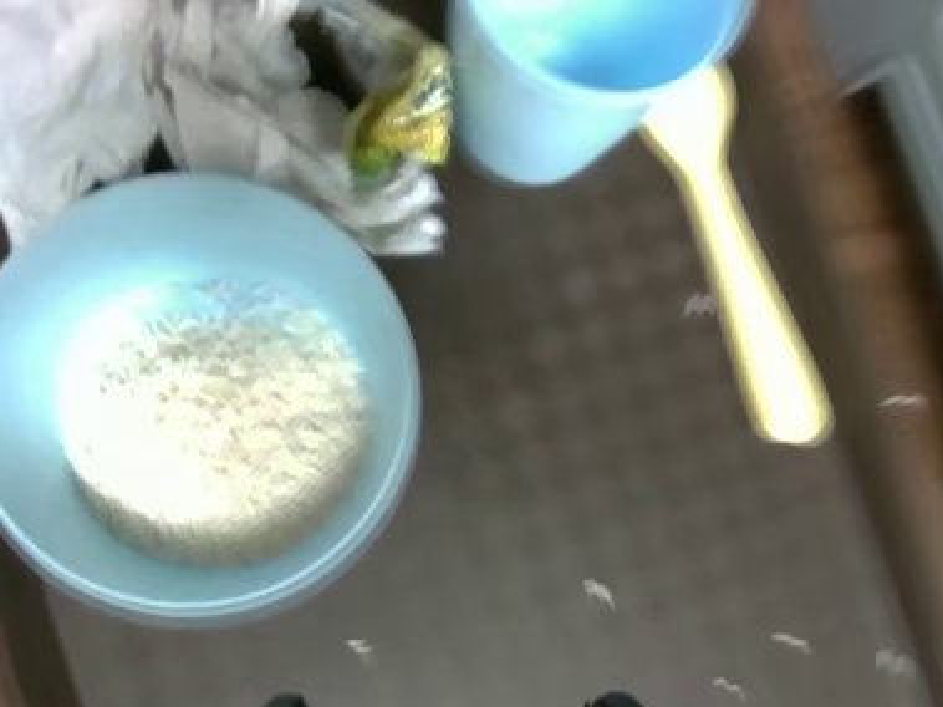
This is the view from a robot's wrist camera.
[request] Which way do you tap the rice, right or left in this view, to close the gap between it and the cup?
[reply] right
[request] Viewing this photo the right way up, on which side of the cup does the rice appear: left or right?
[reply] left
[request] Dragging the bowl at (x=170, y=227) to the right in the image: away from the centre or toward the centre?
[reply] toward the centre
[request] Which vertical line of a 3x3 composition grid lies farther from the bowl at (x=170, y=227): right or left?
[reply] right
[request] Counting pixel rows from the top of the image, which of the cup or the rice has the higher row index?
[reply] the rice
